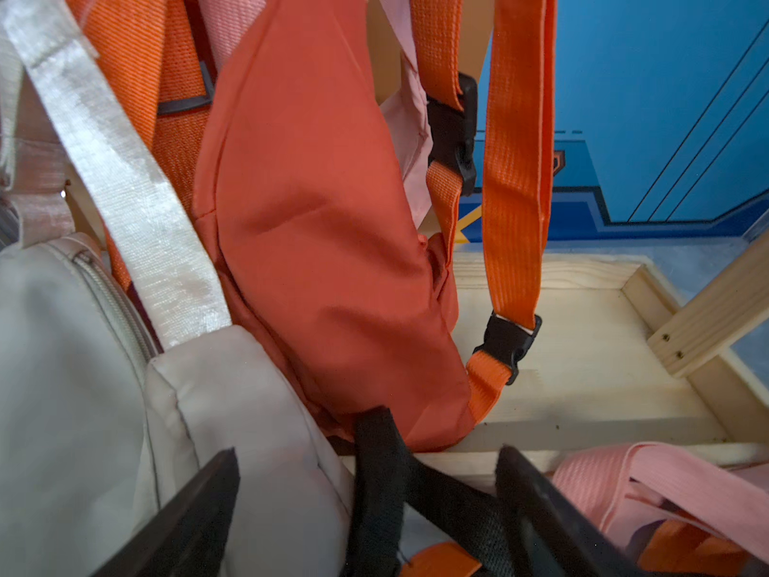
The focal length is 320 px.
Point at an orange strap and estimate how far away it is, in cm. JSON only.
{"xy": [141, 39], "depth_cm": 12.5}
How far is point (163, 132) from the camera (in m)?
0.15
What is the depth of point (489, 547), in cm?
15.9
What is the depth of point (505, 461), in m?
0.09
